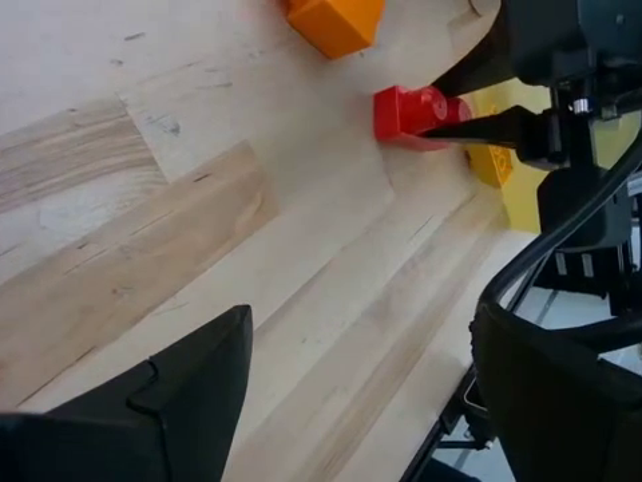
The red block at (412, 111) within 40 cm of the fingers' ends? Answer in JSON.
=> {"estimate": true}
